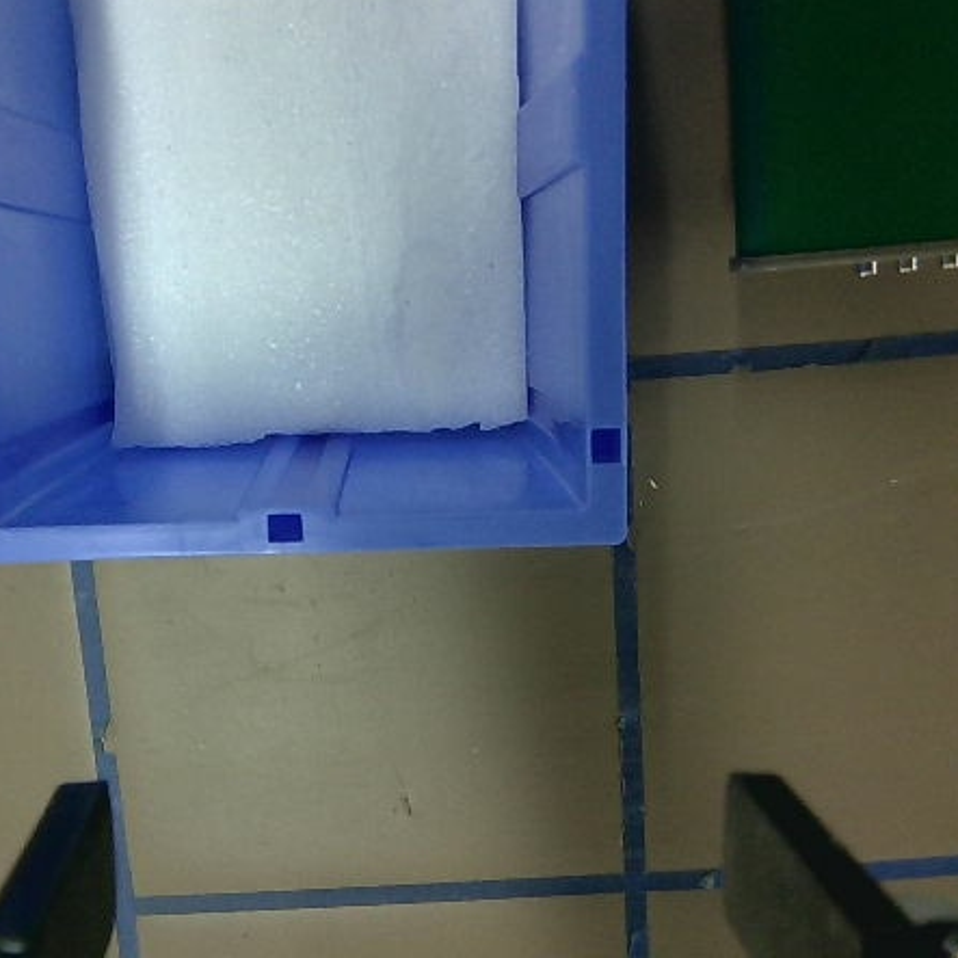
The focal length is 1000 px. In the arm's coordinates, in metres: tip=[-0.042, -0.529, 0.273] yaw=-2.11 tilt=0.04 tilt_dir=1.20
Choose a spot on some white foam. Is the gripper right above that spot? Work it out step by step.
White foam: pixel (299, 83)
Going straight down, the gripper lands at: (392, 496)
Offset right in the image ≈ -0.033 m
Offset up in the image ≈ 0.167 m
Image right, in the arm's axes = (cos(yaw), sin(yaw)) = (cos(-2.11), sin(-2.11)) = (-0.513, -0.858)
Image up, in the arm's axes = (-sin(yaw), cos(yaw)) = (0.858, -0.513)
Move = offset right × image right + offset up × image up = -0.033 × (-0.513, -0.858) + 0.167 × (0.858, -0.513) = (0.160, -0.057) m
Target = tip + move = (-0.042, -0.529) + (0.160, -0.057) = (0.118, -0.586) m
Length of the move = √(0.160² + (-0.057)²) = 0.170 m
Lined up (within 0.02 m)? 0.170 ≥ 0.02, so no
